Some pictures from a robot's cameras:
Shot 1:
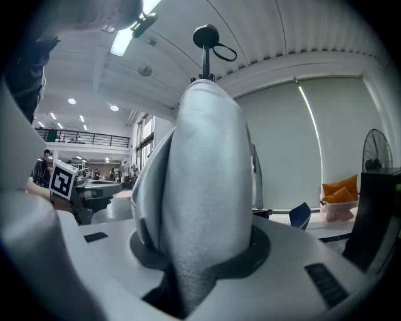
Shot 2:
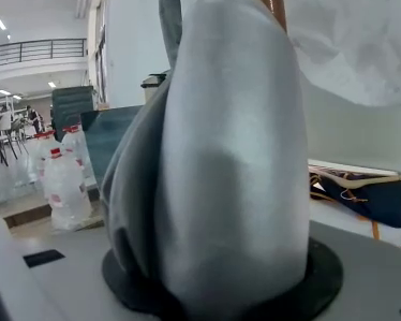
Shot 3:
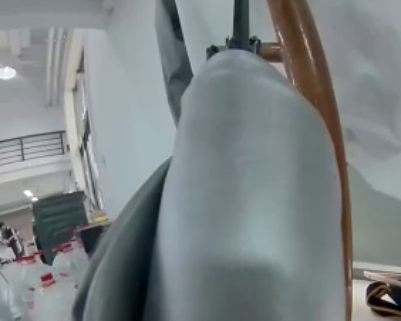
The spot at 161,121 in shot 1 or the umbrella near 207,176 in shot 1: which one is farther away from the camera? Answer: the spot at 161,121 in shot 1
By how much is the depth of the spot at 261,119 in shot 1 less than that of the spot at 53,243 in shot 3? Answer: 0.25 meters
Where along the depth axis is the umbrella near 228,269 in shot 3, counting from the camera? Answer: ~0.05 meters
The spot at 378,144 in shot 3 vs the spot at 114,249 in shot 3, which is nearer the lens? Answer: the spot at 114,249 in shot 3
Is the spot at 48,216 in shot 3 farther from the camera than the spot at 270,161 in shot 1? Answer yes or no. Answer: yes
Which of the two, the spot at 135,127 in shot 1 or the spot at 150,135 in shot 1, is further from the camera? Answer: the spot at 135,127 in shot 1
